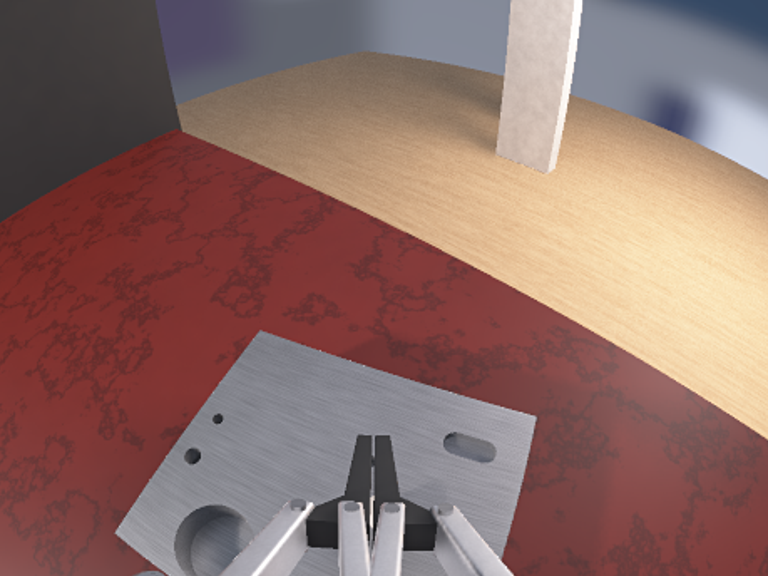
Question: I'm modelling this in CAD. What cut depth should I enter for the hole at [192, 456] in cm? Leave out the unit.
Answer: 1

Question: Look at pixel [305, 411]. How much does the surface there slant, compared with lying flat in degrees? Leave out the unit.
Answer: 0

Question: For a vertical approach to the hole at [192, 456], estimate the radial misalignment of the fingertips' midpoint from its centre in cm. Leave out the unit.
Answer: 10

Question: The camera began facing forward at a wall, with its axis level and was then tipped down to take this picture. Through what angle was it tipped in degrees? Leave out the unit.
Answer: 42

